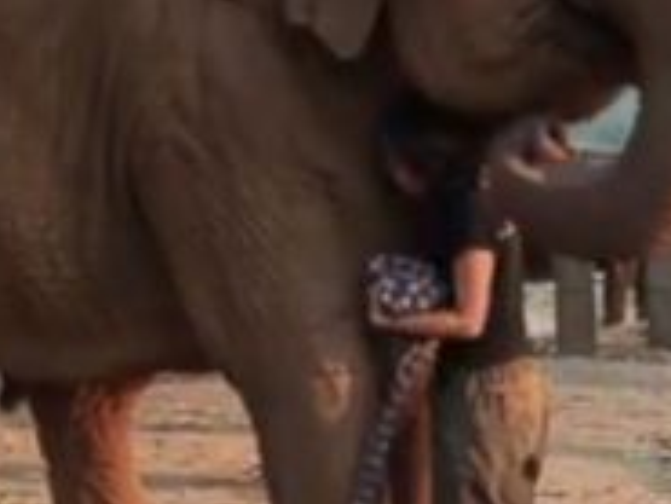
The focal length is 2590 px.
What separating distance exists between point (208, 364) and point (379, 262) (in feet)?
2.28

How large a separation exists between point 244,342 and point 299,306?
16 centimetres

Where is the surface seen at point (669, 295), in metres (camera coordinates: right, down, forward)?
(1.98, 0.26, 15.26)

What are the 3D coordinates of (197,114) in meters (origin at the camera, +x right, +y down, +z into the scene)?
(-0.26, -0.26, 4.99)

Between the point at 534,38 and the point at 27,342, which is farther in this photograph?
the point at 27,342

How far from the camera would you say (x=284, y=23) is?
194 inches

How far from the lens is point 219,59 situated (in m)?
4.97

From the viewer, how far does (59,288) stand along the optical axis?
545cm

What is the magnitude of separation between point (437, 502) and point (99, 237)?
97cm

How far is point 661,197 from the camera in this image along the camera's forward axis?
418 centimetres

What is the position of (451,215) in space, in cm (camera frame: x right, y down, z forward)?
(21, -7, 477)

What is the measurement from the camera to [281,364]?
482cm

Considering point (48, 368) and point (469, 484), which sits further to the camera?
point (48, 368)

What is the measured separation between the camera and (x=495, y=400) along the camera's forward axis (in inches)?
182

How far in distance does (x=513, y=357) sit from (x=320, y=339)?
364mm

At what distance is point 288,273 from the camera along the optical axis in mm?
4829

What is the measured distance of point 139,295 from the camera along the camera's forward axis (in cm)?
538

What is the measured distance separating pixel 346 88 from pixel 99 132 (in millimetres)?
686

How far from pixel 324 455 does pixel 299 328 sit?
0.24 m

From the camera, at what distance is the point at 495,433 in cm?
461

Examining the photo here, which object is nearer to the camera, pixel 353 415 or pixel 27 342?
pixel 353 415
